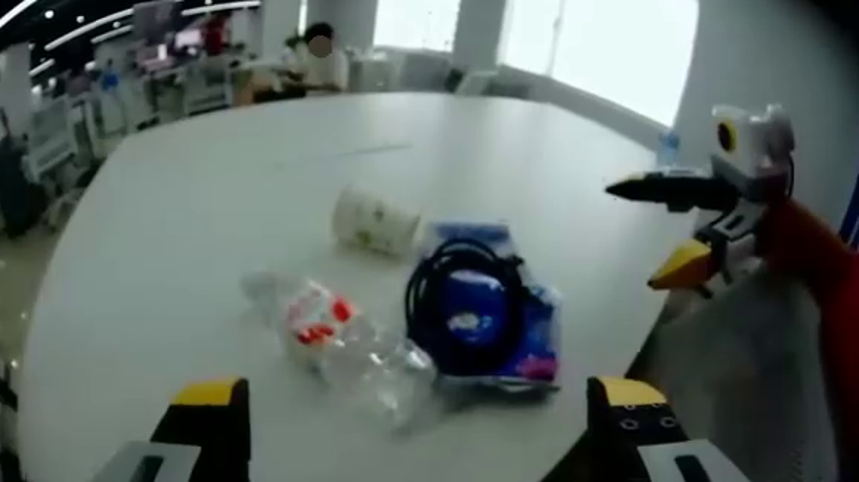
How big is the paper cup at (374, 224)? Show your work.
True span ~ 8.6 cm
Opposite edges: (335, 211), (413, 237)
Apparent span = sqrt((413 - 335)**2 + (237 - 211)**2) = 82 px
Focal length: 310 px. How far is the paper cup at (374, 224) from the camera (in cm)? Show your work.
Depth = focal length * true span / apparent span = 310 * 8.6 / 82 = 32.5 cm
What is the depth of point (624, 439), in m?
0.062
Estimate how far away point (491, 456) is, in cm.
18.2
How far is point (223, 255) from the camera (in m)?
0.310
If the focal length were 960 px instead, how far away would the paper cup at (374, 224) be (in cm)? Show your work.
Depth = focal length * true span / apparent span = 960 * 8.6 / 82 = 100.7 cm
